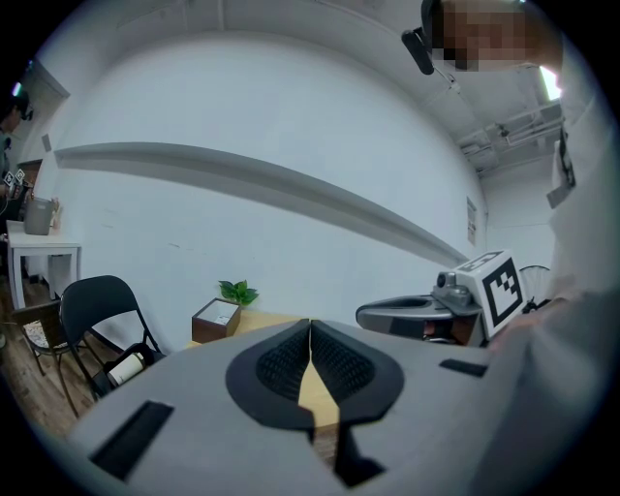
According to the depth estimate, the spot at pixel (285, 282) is 814 millimeters from the camera.
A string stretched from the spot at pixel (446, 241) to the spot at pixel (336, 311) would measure 1150 millimeters.
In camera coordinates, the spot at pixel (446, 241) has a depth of 1029 millimeters.
